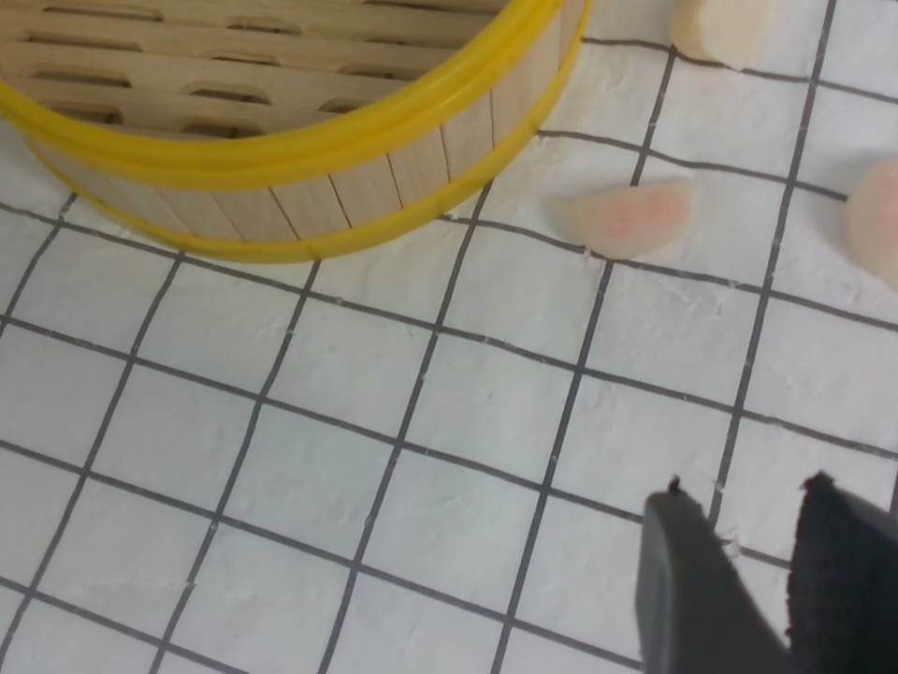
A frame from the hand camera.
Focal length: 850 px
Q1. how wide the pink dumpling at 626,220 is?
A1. 23mm.

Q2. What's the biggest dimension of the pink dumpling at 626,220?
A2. 38mm.

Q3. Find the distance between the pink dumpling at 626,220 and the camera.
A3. 270mm.

